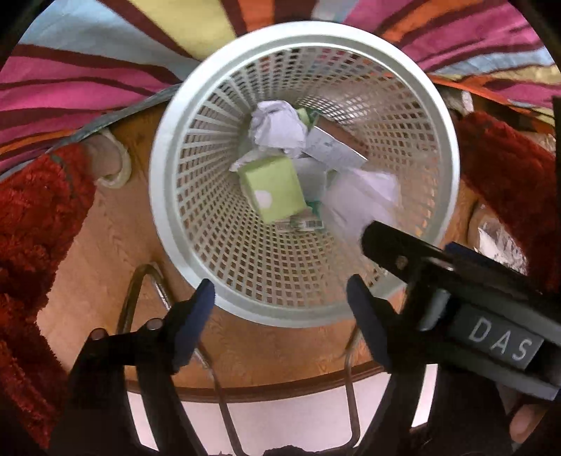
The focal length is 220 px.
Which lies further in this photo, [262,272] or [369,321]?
[262,272]

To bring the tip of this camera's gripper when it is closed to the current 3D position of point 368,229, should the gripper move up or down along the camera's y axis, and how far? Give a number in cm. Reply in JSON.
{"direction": "up", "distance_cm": 3.4}

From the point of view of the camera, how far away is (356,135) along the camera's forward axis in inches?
10.49

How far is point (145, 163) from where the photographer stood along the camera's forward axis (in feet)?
1.05

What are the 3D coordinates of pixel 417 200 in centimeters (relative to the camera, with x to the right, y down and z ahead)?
(14.3, -2.9, 19.1)

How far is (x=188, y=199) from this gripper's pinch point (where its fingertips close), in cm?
9.8

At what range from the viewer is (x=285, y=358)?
0.62 m

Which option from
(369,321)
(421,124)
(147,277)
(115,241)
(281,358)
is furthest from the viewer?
(281,358)

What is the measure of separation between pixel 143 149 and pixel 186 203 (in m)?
0.26

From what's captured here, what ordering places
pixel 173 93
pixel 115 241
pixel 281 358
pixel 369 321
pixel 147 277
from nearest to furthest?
pixel 369 321, pixel 173 93, pixel 115 241, pixel 147 277, pixel 281 358

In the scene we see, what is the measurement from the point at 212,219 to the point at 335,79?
184 mm

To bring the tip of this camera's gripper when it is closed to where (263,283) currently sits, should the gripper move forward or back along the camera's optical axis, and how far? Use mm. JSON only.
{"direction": "forward", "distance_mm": 82}

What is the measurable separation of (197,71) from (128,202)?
1.184 feet

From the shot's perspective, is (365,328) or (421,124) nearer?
(365,328)

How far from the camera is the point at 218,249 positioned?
198mm

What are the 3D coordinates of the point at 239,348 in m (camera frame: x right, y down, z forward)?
(-0.123, 0.361, 0.568)

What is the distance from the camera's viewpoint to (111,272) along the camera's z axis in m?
0.41

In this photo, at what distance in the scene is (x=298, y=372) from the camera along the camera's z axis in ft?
2.24

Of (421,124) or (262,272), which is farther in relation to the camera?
(262,272)

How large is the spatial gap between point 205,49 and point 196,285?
172mm

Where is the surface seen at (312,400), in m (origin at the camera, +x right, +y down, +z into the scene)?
(0.125, 0.662, 0.628)

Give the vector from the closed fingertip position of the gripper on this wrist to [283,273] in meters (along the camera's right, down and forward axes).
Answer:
(0.004, 0.016, 0.108)

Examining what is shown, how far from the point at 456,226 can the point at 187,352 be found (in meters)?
0.66

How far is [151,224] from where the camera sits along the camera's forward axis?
1.231 feet

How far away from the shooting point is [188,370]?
23.60 inches

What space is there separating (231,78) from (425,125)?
0.537ft

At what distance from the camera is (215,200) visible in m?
0.23
